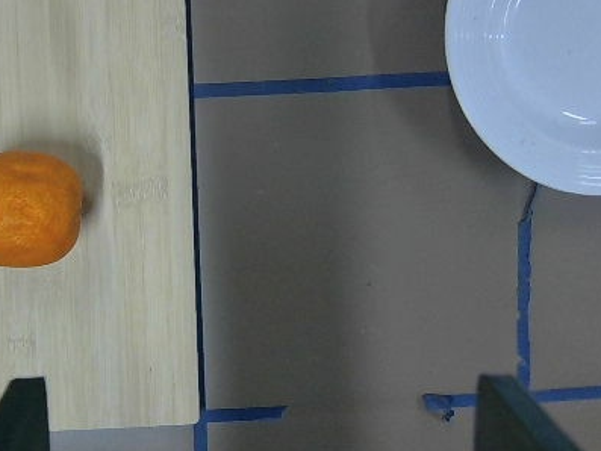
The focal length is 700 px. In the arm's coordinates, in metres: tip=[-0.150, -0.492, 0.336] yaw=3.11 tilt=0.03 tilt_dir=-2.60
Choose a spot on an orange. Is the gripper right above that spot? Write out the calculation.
Orange: pixel (23, 194)
Spot straight below the gripper: (208, 181)
Gap right in the image ≈ -0.116 m
Gap up in the image ≈ 0.002 m
Image right, in the arm's axes = (cos(yaw), sin(yaw)) = (cos(3.11), sin(3.11)) = (-1.000, 0.032)
Image up, in the arm's axes = (-sin(yaw), cos(yaw)) = (-0.032, -1.000)
Move = gap right × image right + gap up × image up = -0.116 × (-1.000, 0.032) + 0.002 × (-0.032, -1.000) = (0.116, -0.006) m
New position = tip + move = (-0.150, -0.492) + (0.116, -0.006) = (-0.034, -0.498) m
Distance to move = √(0.116² + (-0.006)²) = 0.116 m
Lined up (within 0.02 m)? 0.116 ≥ 0.02, so no
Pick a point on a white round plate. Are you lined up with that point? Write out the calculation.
White round plate: pixel (565, 5)
Spot straight below the gripper: (208, 181)
Gap right in the image ≈ 0.249 m
Gap up in the image ≈ 0.120 m
Image right, in the arm's axes = (cos(yaw), sin(yaw)) = (cos(3.11), sin(3.11)) = (-1.000, 0.032)
Image up, in the arm's axes = (-sin(yaw), cos(yaw)) = (-0.032, -1.000)
Move = gap right × image right + gap up × image up = 0.249 × (-1.000, 0.032) + 0.120 × (-0.032, -1.000) = (-0.253, -0.112) m
New position = tip + move = (-0.150, -0.492) + (-0.253, -0.112) = (-0.403, -0.604) m
Distance to move = √((-0.253)² + (-0.112)²) = 0.277 m
Lined up (within 0.02 m)? 0.277 ≥ 0.02, so no
